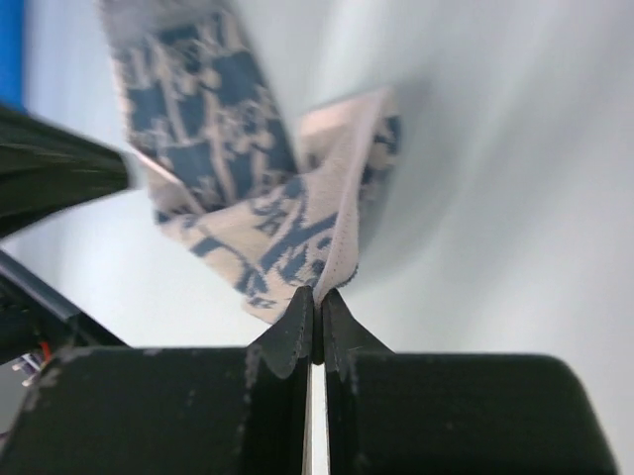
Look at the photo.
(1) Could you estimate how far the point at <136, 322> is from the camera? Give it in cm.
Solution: 45 cm.
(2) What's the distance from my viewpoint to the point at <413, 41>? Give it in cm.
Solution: 25 cm.
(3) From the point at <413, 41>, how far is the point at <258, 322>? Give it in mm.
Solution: 265 mm.
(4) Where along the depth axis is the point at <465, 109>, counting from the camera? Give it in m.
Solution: 0.24 m.
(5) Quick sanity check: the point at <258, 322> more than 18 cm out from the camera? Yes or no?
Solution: Yes.
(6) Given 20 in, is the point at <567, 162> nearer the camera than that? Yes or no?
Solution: Yes.
